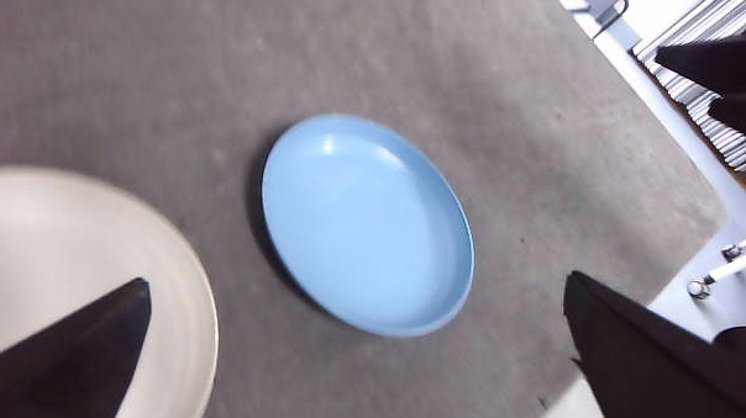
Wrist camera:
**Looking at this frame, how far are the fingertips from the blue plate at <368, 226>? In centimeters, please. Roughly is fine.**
Around 35 centimeters to the blue plate at <368, 226>.

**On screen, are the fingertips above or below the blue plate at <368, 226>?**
In the camera image, the fingertips are below the blue plate at <368, 226>.

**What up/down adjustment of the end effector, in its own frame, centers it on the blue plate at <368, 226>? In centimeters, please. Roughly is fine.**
In the end effector's frame, the vertical correction needed to align with the blue plate at <368, 226> is 15 centimeters down.

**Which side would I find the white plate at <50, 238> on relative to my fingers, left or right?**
Left, no doubt.

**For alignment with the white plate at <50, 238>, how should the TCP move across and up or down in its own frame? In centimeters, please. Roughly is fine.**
Move the gripper 19 centimeters to the left and 10 centimeters down.

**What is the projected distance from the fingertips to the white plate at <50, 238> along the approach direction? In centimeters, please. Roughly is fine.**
Close to 20 centimeters.

